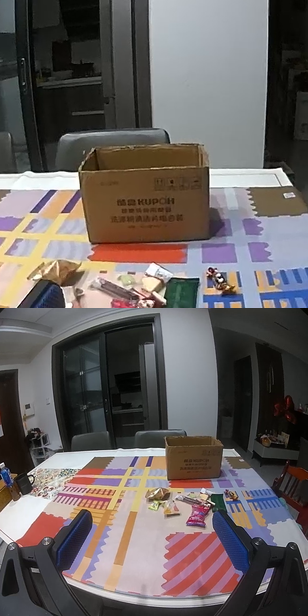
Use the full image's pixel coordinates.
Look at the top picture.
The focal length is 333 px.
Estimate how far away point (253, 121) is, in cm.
172.3
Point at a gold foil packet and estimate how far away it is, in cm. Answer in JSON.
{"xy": [56, 271], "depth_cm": 49.3}
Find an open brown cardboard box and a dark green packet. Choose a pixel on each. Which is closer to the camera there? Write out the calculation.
Open brown cardboard box: pixel (146, 192), depth ≈ 58.5 cm
Dark green packet: pixel (181, 299), depth ≈ 47.6 cm
Compare the depths: 47.6 < 58.5
Answer: dark green packet
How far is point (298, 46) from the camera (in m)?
3.986
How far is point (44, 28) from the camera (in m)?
3.379
